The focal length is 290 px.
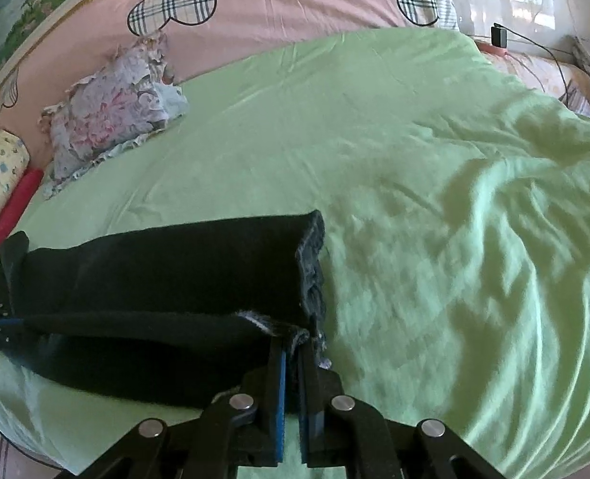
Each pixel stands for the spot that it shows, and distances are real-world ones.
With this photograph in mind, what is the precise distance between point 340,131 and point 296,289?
0.672 feet

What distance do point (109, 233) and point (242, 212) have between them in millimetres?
211

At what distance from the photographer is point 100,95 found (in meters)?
0.489

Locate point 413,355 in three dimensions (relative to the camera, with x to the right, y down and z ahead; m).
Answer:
(0.054, 0.051, 0.116)

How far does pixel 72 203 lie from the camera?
17.75 inches

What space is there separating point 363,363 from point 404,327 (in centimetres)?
2.6

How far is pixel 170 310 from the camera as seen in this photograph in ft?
0.521

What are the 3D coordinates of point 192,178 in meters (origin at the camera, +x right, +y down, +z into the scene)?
(-0.114, -0.071, 0.313)

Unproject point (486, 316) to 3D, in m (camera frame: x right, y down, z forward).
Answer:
(0.091, 0.034, 0.114)

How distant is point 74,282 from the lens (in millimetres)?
216

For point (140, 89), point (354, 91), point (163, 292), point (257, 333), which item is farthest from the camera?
point (140, 89)

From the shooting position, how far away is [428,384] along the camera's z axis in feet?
0.341

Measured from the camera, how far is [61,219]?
0.426 metres

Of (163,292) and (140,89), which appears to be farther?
(140,89)

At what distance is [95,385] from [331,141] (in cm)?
28.5

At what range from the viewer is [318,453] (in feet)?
0.190

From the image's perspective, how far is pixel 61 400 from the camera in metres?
0.151

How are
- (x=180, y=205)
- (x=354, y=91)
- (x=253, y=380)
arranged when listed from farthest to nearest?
(x=354, y=91) > (x=180, y=205) > (x=253, y=380)

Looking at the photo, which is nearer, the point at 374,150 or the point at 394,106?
the point at 374,150

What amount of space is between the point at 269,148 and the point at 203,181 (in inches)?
3.05

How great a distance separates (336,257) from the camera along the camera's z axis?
0.165 m

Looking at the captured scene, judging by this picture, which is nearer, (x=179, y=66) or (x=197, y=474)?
(x=197, y=474)

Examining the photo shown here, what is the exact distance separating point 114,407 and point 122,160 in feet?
1.649
